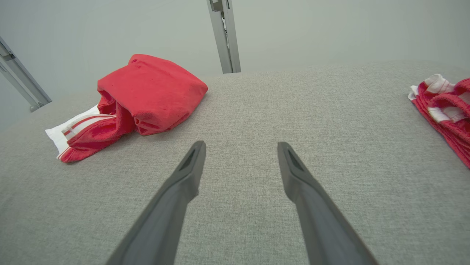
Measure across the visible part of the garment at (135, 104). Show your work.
True size: about 21.9 cm
Edges: (60, 159), (184, 69)
Apparent size = sqrt((184 - 60)^2 + (159 - 69)^2) = 153 px
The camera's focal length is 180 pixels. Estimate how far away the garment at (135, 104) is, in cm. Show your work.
Distance = focal length * true size / apparent size = 180 * 21.9 / 153 = 25.8 cm
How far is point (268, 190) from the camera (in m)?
0.171
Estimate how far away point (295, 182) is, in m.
0.079
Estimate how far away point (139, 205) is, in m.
0.182
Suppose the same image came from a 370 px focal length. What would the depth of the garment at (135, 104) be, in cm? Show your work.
Distance = focal length * true size / apparent size = 370 * 21.9 / 153 = 53.0 cm
